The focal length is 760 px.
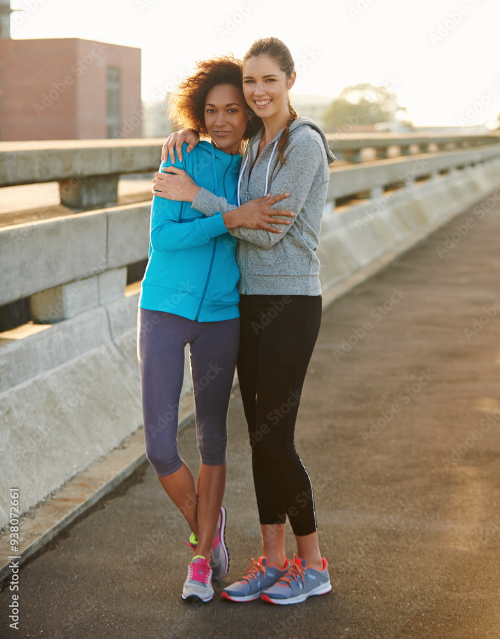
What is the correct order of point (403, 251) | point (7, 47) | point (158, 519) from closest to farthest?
point (158, 519) < point (403, 251) < point (7, 47)

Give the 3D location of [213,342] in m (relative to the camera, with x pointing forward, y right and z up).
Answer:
(3.24, -0.16, -0.10)

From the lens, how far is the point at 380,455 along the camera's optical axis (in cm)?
477

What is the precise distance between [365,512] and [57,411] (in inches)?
68.6

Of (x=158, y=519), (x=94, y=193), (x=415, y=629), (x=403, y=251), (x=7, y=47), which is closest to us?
(x=415, y=629)

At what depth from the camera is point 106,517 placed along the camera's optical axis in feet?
12.7

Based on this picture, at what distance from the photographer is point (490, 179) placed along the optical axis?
3088cm

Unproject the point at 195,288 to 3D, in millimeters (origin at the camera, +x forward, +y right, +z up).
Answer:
(3164, -230, 130)

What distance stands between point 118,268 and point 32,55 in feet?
120

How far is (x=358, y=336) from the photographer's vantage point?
787 cm

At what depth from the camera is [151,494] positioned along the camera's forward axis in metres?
4.15

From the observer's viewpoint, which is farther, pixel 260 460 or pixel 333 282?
pixel 333 282

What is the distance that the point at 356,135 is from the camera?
15.9 m

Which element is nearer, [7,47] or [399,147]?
[399,147]

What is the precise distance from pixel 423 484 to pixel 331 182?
614 centimetres

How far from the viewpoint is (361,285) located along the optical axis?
34.4ft

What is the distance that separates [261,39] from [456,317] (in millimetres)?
6249

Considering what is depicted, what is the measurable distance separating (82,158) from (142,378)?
1.96 metres

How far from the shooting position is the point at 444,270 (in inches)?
476

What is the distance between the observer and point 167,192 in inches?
123

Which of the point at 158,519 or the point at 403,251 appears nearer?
the point at 158,519

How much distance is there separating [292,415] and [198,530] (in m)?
0.70

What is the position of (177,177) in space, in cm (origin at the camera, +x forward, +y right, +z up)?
(314, -30, 59)
